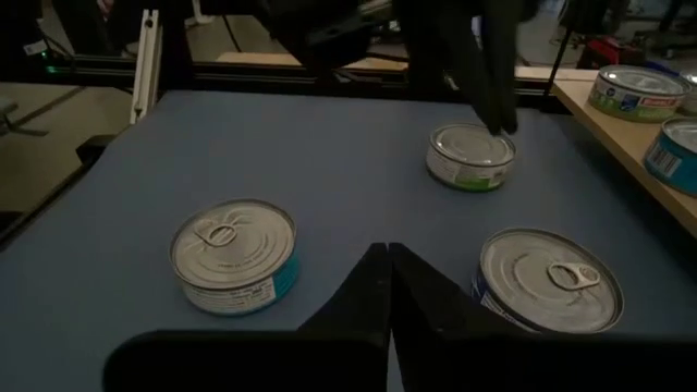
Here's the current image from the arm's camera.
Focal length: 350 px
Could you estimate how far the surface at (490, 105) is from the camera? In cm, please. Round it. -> ~15 cm
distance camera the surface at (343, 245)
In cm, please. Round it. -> ~28 cm
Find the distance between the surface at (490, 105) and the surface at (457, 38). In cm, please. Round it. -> ~3 cm
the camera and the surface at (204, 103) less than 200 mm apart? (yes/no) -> no
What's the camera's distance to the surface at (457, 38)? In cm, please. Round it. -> ~16 cm
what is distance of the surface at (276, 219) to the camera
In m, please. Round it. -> ~0.26 m
